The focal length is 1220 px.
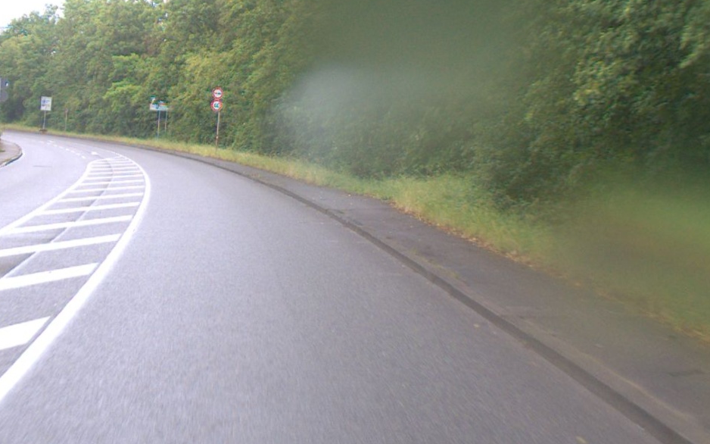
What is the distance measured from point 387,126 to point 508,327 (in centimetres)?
2149

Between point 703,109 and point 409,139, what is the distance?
603 inches

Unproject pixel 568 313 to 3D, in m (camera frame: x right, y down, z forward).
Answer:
(1.77, 0.72, 10.41)

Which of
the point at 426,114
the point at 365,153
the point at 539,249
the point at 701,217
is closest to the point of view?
the point at 539,249

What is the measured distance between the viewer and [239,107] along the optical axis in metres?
68.8

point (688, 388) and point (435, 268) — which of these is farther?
point (435, 268)

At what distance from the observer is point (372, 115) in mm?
36372

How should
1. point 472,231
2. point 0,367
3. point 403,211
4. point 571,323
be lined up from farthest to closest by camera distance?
point 403,211 → point 472,231 → point 571,323 → point 0,367

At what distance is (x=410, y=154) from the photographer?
99.5 ft

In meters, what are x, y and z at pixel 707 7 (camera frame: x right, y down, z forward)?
(3.96, -2.30, 13.91)

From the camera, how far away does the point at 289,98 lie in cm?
5263

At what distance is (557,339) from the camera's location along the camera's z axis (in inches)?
360

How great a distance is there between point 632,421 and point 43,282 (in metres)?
7.38

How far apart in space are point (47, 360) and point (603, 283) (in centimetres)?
610

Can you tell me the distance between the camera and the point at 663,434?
262 inches

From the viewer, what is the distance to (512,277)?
42.9 feet

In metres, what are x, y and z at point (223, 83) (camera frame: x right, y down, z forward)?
(-8.23, -8.22, 75.88)

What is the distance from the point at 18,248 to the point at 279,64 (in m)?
39.6

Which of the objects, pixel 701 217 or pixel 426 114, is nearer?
pixel 701 217

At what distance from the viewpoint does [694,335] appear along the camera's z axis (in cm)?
959

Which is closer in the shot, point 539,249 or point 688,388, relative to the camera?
point 688,388

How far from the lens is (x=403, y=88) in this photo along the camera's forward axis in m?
30.1

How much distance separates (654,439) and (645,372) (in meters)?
1.30
